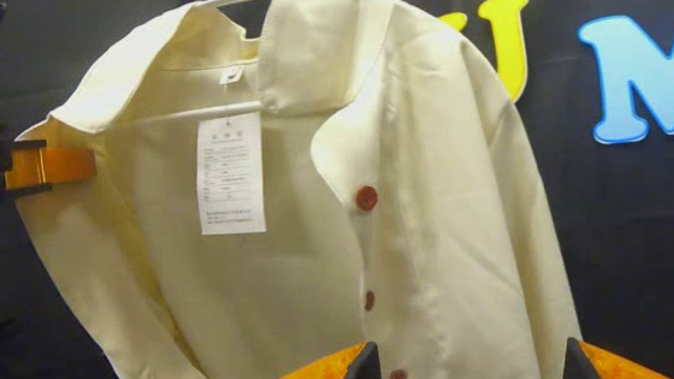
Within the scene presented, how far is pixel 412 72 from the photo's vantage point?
0.238 metres

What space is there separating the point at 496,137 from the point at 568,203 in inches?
21.86

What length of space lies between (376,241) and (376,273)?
1.07 inches

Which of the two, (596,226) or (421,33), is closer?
(421,33)

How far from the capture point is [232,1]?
0.864 feet

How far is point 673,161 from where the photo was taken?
1.632 ft

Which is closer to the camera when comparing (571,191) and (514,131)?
(514,131)

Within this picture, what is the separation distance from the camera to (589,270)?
2.123 ft

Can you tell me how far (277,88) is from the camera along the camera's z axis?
23.2 cm

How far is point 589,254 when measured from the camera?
64.4 centimetres

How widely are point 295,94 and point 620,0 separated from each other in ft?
2.362

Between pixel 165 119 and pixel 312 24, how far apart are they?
0.140 meters

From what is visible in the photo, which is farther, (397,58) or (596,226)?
(596,226)

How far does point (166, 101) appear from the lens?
27.8 centimetres

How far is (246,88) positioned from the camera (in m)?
0.269

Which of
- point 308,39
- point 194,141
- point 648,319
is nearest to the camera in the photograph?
point 308,39

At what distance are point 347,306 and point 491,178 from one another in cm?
14.4

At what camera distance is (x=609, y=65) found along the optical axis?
561 millimetres

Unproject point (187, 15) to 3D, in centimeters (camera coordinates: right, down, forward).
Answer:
(-13.1, -14.7, 25.9)

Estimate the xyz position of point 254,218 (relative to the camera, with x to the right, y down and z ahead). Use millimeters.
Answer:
(-59, 22, 269)

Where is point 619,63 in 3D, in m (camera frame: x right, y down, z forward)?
(0.512, -0.284, 0.546)

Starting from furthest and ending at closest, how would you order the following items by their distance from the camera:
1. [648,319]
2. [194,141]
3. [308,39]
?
1. [648,319]
2. [194,141]
3. [308,39]

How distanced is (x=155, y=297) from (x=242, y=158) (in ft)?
0.523
